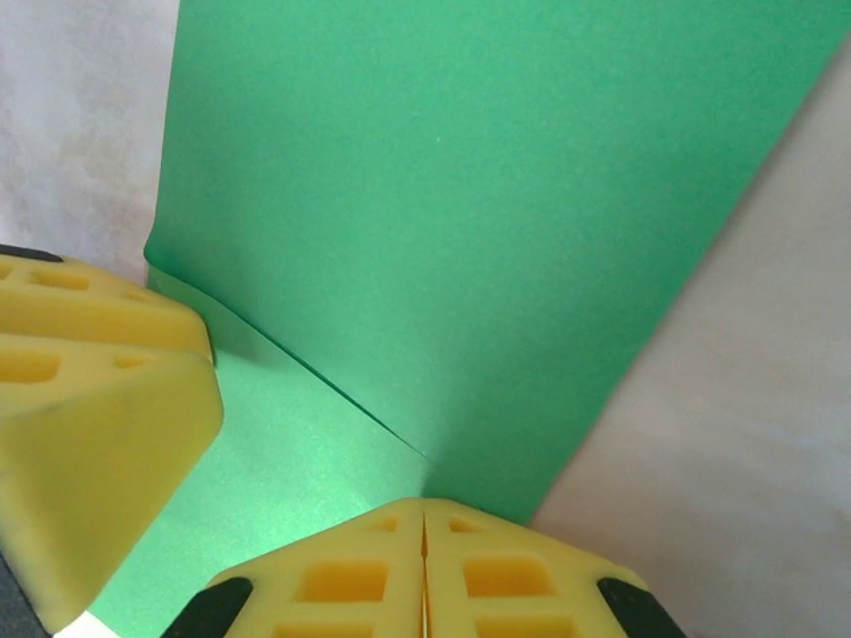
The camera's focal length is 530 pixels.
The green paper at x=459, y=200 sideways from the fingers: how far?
0.004 m to the right
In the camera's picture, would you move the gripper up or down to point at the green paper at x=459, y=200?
up
